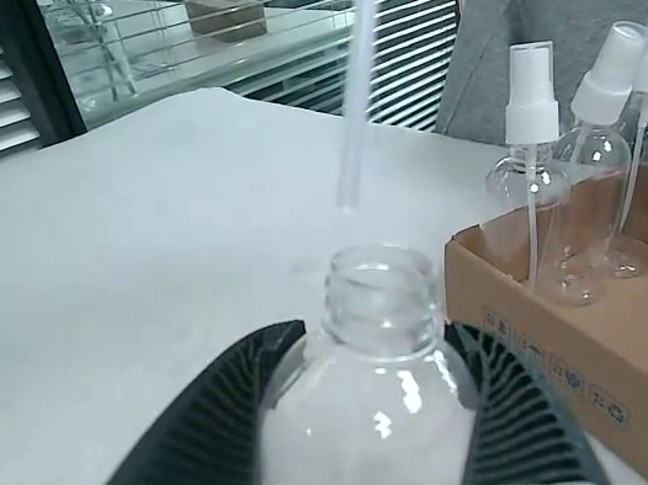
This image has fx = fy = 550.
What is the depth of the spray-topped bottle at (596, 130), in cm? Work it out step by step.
Physical size ≈ 14.9 cm
Edge pixels: (574, 304), (609, 32)
Apparent size = √((609 − 574)² + (304 − 32)²) = 274 px
Depth = focal length × physical size ÷ apparent size = 550 × 14.9 ÷ 274 = 29.9 cm
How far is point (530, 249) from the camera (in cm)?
29.8
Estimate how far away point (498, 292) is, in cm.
26.9
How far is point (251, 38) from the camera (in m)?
0.933
